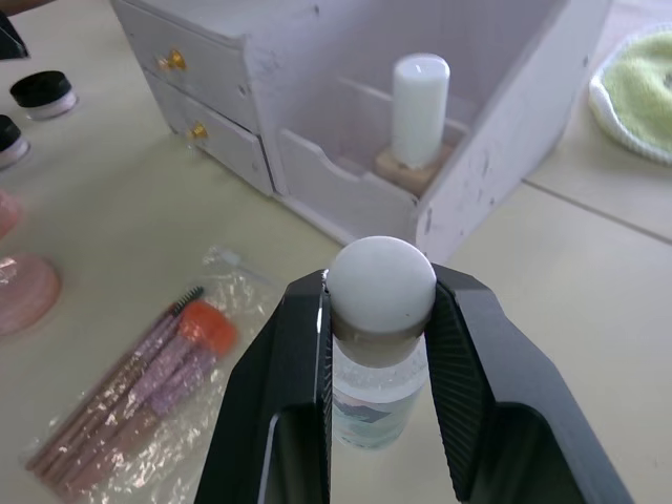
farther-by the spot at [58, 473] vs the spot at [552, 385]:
13 cm.
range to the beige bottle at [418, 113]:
18 cm.
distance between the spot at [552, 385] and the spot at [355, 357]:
4 cm.
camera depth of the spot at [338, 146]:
29 cm.
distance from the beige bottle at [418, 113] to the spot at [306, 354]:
14 cm.
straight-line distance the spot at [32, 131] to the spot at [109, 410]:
33 cm.
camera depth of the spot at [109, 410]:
21 cm.
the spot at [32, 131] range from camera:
40 cm.
